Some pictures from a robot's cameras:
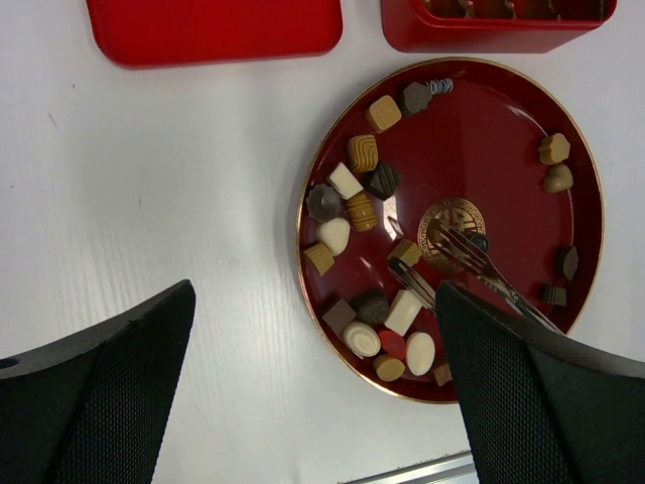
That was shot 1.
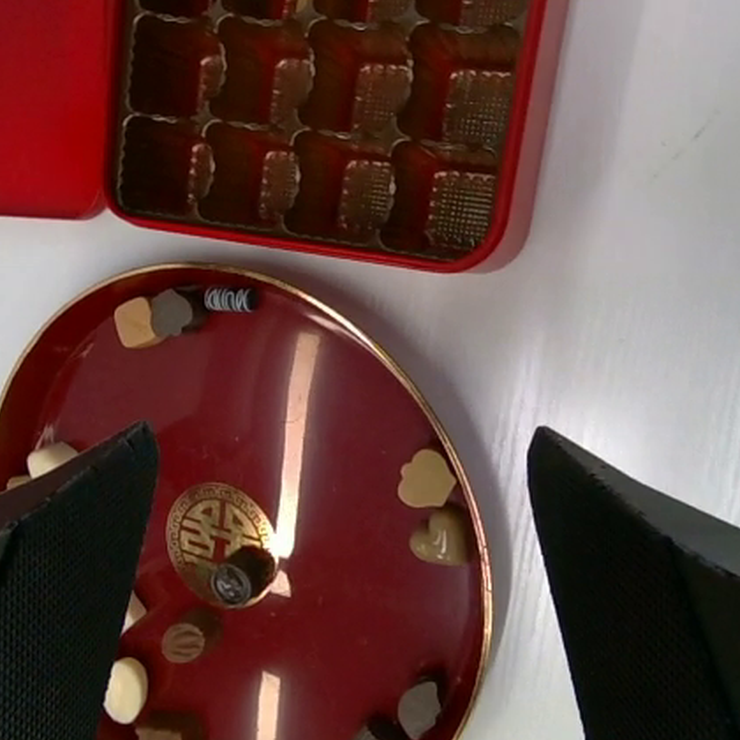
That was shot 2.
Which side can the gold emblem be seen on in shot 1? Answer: right
